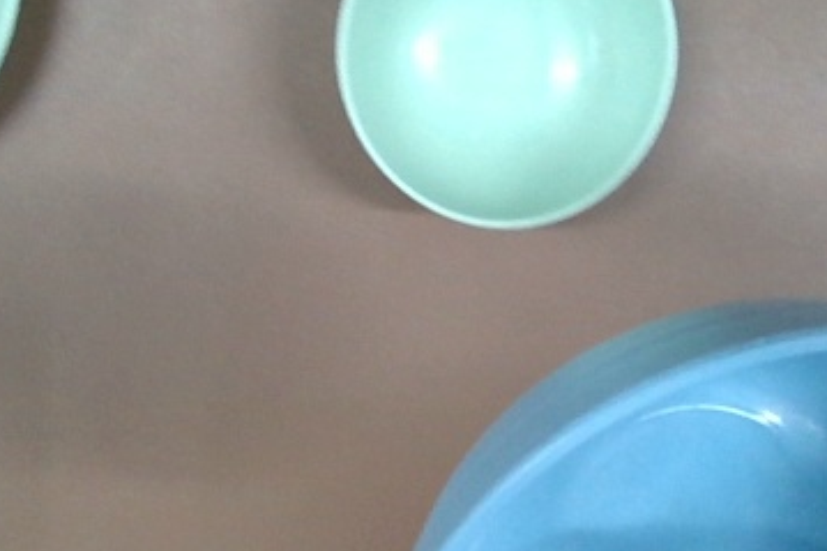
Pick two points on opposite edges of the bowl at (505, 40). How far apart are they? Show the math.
True size ≈ 13.6 cm
Edge pixels: (337, 49), (676, 49)
Size in the image = 676 - 337 = 339 px
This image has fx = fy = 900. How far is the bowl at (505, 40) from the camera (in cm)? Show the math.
Depth = focal length * true size / size in the image = 900 * 13.6 / 339 = 36.1 cm
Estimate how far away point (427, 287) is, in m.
0.431
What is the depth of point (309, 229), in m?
0.419
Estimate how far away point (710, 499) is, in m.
0.188
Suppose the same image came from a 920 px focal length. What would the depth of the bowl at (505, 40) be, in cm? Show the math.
Depth = focal length * true size / size in the image = 920 * 13.6 / 339 = 36.9 cm
